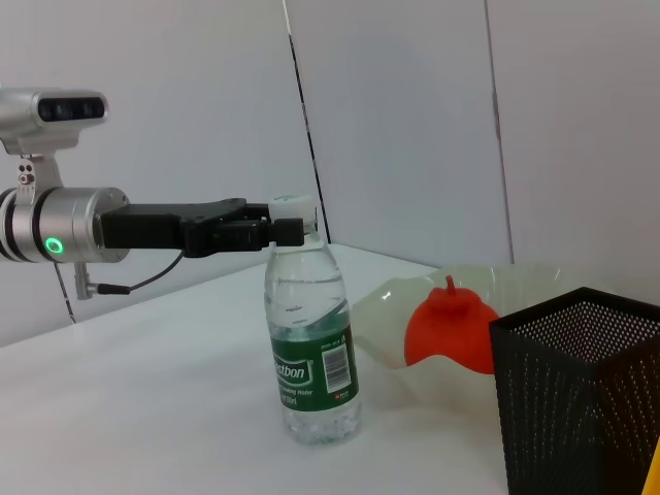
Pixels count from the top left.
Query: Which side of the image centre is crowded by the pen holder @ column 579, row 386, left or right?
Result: right
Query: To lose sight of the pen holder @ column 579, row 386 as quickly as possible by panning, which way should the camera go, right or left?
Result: left
